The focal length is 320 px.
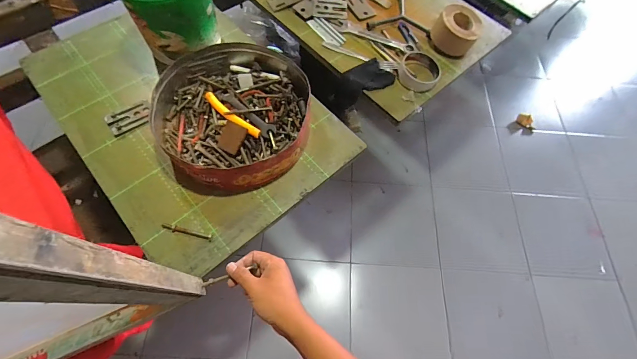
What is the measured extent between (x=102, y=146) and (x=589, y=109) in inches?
100.67

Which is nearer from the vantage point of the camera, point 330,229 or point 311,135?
point 311,135

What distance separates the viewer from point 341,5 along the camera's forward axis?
73.1 centimetres

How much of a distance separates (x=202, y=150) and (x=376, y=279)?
1189 mm

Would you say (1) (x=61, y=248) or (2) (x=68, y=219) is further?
(2) (x=68, y=219)

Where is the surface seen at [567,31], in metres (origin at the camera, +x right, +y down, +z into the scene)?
(1.422, -0.847, 1.814)

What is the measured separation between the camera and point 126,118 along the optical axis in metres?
0.579

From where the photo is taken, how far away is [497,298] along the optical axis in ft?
5.059

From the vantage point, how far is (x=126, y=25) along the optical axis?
0.689 m

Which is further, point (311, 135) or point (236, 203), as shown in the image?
point (311, 135)

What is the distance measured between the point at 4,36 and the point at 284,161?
66.4 centimetres

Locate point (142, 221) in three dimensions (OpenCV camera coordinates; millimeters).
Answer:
(-281, 66, 506)

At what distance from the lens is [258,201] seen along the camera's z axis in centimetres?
52.6

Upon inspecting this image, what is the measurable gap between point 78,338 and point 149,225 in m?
0.168

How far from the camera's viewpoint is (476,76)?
66.87 inches

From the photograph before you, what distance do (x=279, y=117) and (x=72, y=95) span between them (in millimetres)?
397

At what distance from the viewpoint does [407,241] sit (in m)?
1.476

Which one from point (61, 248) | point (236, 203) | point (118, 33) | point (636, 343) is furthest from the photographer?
point (636, 343)

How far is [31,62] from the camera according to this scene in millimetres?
622

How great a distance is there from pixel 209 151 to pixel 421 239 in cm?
116.5

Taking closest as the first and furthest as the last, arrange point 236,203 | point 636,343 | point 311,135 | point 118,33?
point 236,203 < point 311,135 < point 118,33 < point 636,343

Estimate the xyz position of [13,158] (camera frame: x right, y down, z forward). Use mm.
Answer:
(-515, -36, 535)

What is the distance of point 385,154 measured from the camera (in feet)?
5.403
